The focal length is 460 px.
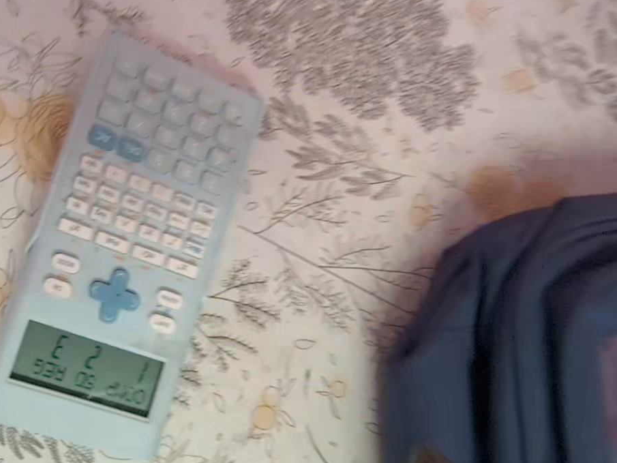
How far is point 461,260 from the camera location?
10.12 inches

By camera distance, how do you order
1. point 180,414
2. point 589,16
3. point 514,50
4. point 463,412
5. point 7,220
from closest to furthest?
point 7,220, point 180,414, point 463,412, point 514,50, point 589,16

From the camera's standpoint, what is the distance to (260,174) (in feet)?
0.759

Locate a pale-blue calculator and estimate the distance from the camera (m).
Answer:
(116, 247), 0.183 m

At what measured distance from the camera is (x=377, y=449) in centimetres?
26.0

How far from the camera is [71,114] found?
187mm

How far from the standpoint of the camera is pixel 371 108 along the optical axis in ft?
0.858

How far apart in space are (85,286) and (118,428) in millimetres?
59

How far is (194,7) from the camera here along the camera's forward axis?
21.5cm

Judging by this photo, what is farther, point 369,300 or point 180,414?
point 369,300

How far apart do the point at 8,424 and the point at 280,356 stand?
0.416ft

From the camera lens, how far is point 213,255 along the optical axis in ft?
0.673

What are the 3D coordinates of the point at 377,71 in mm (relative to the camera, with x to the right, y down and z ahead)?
(34, -82, 264)

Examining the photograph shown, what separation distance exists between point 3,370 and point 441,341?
19.2 centimetres

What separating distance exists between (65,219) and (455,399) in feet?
0.617

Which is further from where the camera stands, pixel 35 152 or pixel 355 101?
pixel 355 101

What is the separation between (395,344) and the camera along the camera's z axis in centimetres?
26.5

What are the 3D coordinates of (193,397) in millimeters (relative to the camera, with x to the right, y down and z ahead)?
(-55, 74, 214)
